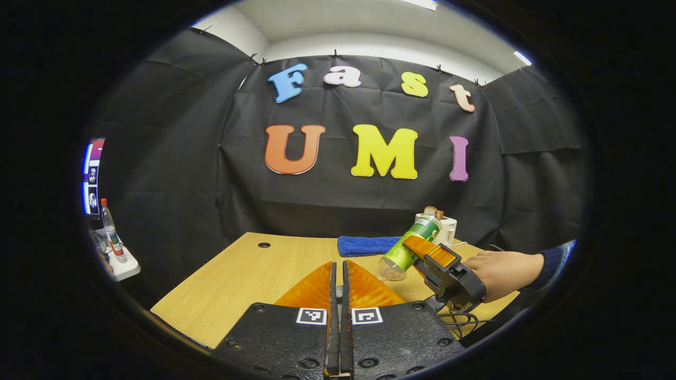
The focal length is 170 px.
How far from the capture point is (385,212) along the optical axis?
777mm

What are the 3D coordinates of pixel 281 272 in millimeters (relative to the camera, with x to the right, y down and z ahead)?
(-168, 268, 438)

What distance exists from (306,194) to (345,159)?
26.3 centimetres

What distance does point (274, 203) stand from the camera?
0.767 m

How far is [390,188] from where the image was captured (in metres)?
0.780

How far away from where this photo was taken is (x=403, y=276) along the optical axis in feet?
1.431

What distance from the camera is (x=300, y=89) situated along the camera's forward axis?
80.1cm

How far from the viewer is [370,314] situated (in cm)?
6.3

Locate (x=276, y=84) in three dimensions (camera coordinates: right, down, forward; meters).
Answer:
(-0.384, -0.787, 0.796)

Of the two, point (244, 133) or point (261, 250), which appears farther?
point (244, 133)

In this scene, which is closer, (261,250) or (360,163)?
(261,250)

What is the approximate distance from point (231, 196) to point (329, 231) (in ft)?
1.832

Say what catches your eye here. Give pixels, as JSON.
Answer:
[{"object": "bottle", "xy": [399, 257]}]

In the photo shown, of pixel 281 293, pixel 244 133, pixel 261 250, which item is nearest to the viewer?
pixel 281 293

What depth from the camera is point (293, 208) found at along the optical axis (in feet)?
2.528

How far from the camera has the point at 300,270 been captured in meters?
0.466

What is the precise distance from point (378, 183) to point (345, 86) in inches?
26.38

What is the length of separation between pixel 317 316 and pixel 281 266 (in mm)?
491
